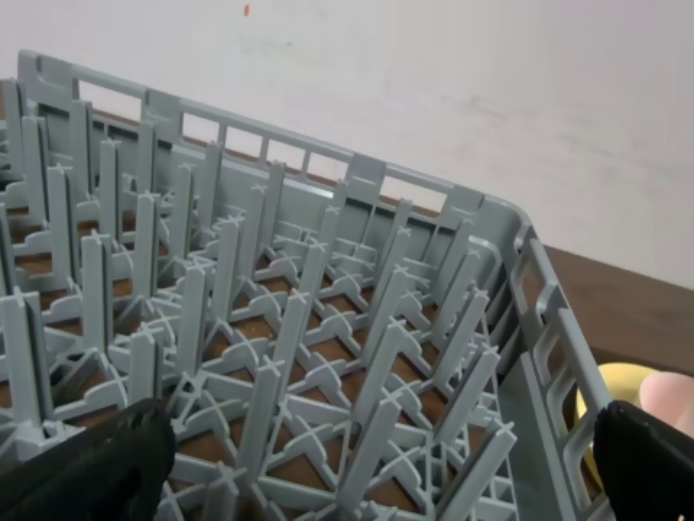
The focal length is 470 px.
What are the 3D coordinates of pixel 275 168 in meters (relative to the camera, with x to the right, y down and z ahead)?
(-0.061, -0.079, 0.409)

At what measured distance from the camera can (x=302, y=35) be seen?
0.532 metres

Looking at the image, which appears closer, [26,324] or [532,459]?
[26,324]

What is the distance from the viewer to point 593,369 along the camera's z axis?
0.248 meters

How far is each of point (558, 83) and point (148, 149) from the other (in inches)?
17.38

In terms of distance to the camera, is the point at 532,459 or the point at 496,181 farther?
the point at 496,181

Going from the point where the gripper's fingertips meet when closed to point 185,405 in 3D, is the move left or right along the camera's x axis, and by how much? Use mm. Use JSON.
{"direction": "left", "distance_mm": 99}

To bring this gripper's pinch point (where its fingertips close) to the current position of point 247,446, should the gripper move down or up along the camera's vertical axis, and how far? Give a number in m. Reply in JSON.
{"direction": "down", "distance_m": 0.057}

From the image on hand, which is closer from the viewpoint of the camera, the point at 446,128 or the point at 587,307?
the point at 587,307

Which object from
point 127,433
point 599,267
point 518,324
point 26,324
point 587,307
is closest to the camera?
point 127,433

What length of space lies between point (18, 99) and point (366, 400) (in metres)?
0.368

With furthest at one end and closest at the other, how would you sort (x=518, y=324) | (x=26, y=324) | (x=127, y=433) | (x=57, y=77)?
(x=57, y=77)
(x=518, y=324)
(x=26, y=324)
(x=127, y=433)

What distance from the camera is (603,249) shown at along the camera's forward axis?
618 mm

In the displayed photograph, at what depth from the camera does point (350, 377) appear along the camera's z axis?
33.6cm

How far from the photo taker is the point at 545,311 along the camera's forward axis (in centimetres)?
32.7

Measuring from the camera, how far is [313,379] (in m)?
0.316

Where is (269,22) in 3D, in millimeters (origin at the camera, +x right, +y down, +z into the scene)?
(-86, -266, 530)

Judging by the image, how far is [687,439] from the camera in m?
0.071

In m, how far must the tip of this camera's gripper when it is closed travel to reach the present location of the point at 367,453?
0.141

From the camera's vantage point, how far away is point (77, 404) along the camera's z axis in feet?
0.850

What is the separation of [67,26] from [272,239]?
1.259 feet

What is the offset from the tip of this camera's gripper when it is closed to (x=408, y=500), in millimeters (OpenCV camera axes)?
(30, 103, 171)

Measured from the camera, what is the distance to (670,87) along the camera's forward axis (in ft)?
1.661

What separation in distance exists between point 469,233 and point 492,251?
45 millimetres

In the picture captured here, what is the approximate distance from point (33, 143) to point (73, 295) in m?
0.126

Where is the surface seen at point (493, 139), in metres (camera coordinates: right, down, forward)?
(0.180, -0.148, 0.563)

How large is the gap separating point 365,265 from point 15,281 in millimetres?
270
